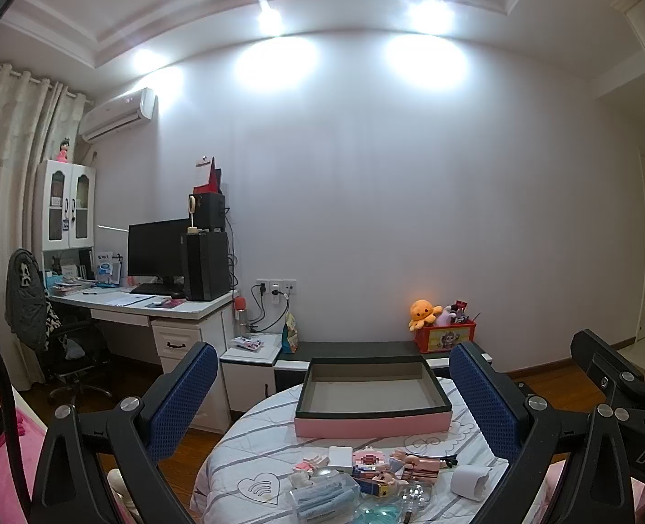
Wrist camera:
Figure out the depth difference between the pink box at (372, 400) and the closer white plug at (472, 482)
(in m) 0.29
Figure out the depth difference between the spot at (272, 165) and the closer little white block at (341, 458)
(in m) 1.26
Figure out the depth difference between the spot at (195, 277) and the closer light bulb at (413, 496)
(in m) 1.09
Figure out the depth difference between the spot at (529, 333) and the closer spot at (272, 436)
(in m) 1.11
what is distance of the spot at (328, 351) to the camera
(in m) 1.52
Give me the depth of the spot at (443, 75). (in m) 1.46
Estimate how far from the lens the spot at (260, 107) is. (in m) 1.59
